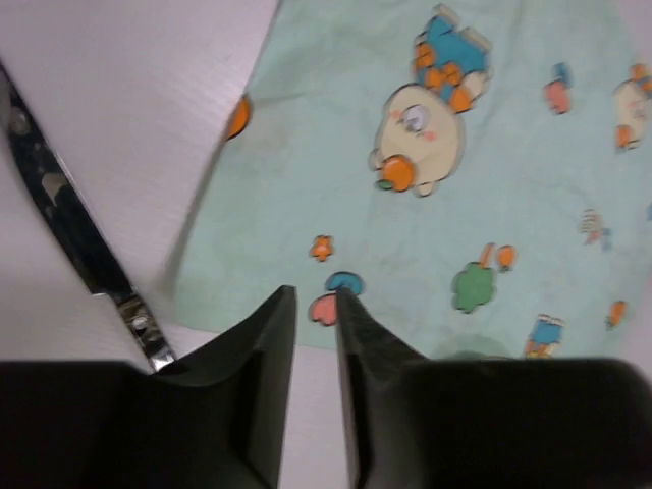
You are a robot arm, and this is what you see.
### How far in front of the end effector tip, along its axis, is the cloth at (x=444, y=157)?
approximately 6 inches

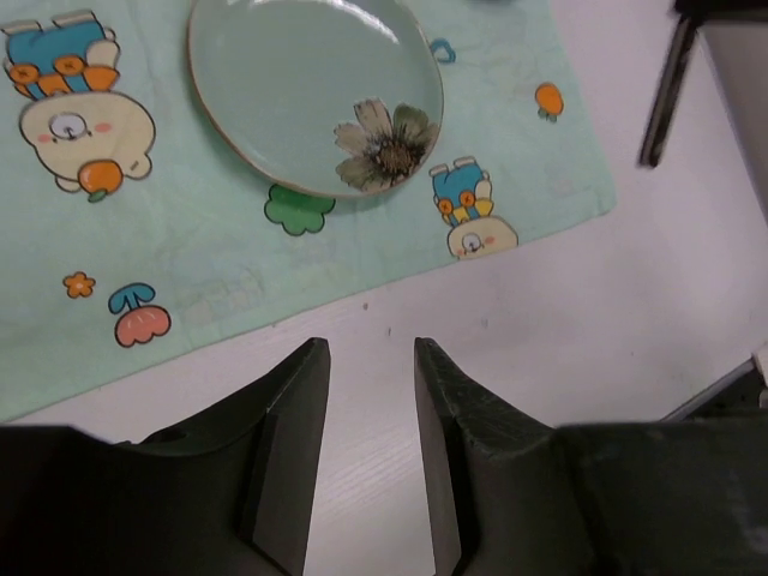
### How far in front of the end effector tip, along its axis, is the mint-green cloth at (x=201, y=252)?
approximately 5 inches

